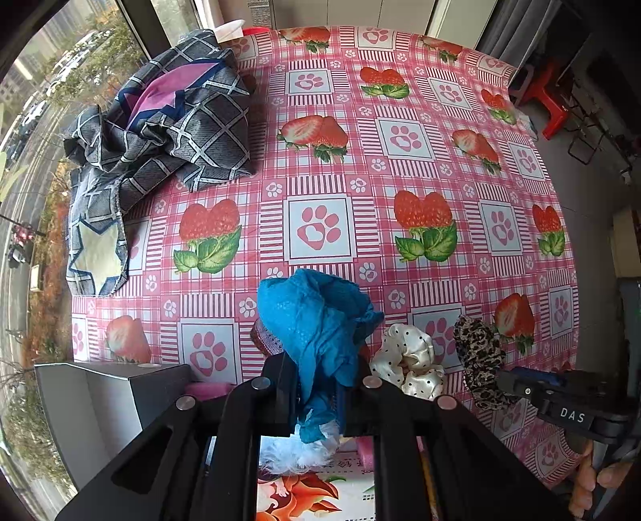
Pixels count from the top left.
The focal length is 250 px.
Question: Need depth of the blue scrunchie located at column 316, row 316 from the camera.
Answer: Roughly 8.0 centimetres from the viewpoint.

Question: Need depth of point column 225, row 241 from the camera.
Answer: Roughly 24.7 centimetres from the viewpoint.

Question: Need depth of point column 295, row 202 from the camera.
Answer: Roughly 25.5 centimetres from the viewpoint.

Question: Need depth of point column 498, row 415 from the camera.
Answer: Roughly 20.8 centimetres from the viewpoint.

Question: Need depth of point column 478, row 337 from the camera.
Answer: Roughly 19.7 centimetres from the viewpoint.

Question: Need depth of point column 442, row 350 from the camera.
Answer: Roughly 22.6 centimetres from the viewpoint.

